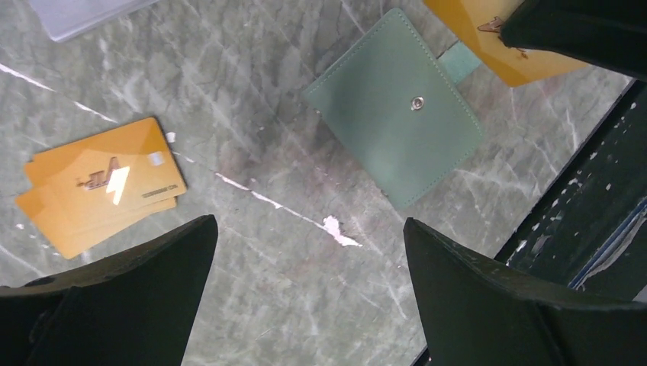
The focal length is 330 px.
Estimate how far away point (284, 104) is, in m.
0.216
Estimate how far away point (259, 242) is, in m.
0.244
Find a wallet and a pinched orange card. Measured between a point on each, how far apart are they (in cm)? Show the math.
Wallet: pixel (396, 113), depth ≈ 20.8 cm
Pinched orange card: pixel (474, 18), depth ≈ 18.9 cm
Difference across the image ≈ 6.6 cm
Depth difference = 20.8 − 18.9 = 1.9 cm
Distance = √(difference across the image² + depth difference²) = √(6.6² + 1.9²) = 6.9 cm
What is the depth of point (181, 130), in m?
0.217
